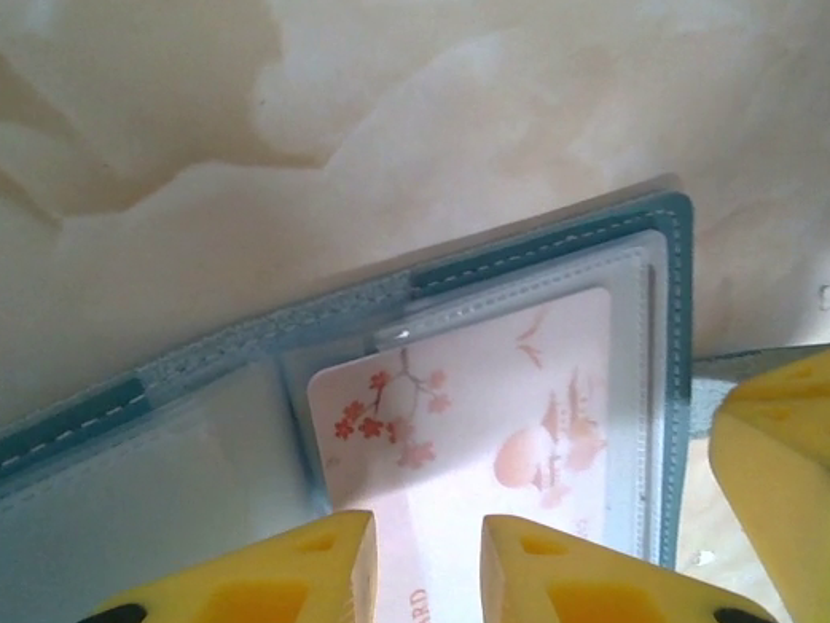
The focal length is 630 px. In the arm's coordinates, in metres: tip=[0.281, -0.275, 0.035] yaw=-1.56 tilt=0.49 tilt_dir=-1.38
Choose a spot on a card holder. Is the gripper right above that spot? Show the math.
Card holder: pixel (177, 461)
Going straight down, the gripper lands at: (388, 488)
Offset right in the image ≈ -0.032 m
Offset up in the image ≈ 0.013 m
Image right, in the arm's axes = (cos(yaw), sin(yaw)) = (cos(-1.56), sin(-1.56)) = (0.011, -1.000)
Image up, in the arm's axes = (-sin(yaw), cos(yaw)) = (1.000, 0.011)
Move = offset right × image right + offset up × image up = -0.032 × (0.011, -1.000) + 0.013 × (1.000, 0.011) = (0.013, 0.032) m
New position = tip + move = (0.281, -0.275) + (0.013, 0.032) = (0.294, -0.243) m
Length of the move = √(0.013² + 0.032²) = 0.035 m
Lined up (within 0.02 m)? 0.035 ≥ 0.02, so no
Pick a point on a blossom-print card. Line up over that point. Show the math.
Blossom-print card: pixel (458, 427)
Going straight down, the gripper lands at: (388, 488)
Offset right in the image ≈ 0.013 m
Offset up in the image ≈ 0.009 m
Image right, in the arm's axes = (cos(yaw), sin(yaw)) = (cos(-1.56), sin(-1.56)) = (0.011, -1.000)
Image up, in the arm's axes = (-sin(yaw), cos(yaw)) = (1.000, 0.011)
Move = offset right × image right + offset up × image up = 0.013 × (0.011, -1.000) + 0.009 × (1.000, 0.011) = (0.009, -0.013) m
New position = tip + move = (0.281, -0.275) + (0.009, -0.013) = (0.290, -0.288) m
Length of the move = √(0.009² + (-0.013)²) = 0.016 m
Lined up before moving (within 0.02 m)? 0.016 < 0.02, so yes
